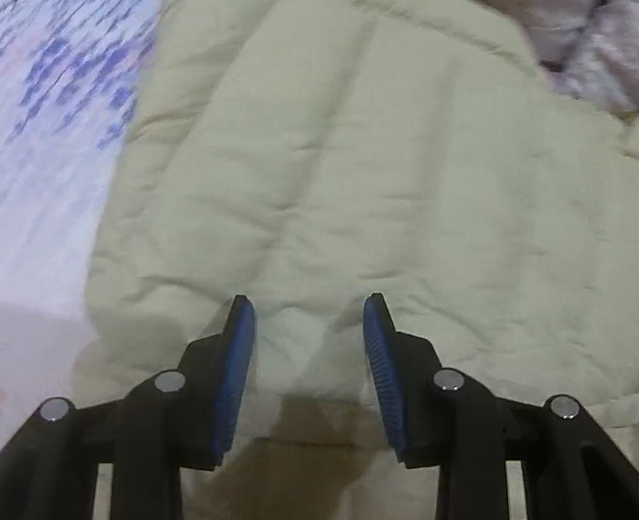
Q1. Camera-to-pixel (401, 318) range?
A1. About 14.6 cm.

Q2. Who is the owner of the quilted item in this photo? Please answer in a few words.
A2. The photo cannot show that.

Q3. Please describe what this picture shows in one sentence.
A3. The picture shows a two-fingered black gripper with blue pads positioned above a pale, yellowish-green quilted fabric item, which lies beside a white surface with a blue and purple pattern.

Q4. What is the depth value of pixel (443, 282)?
A4. About 15.4 cm.

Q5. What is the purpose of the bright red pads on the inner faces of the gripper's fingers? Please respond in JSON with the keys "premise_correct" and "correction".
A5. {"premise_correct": false, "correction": "The pads on the inner faces of the gripper's fingers are blue, not red."}

Q6. If I'm looking through this camera, how far away is the cream quilted puffer jacket at (376, 176)?
A6. About 16.3 cm.

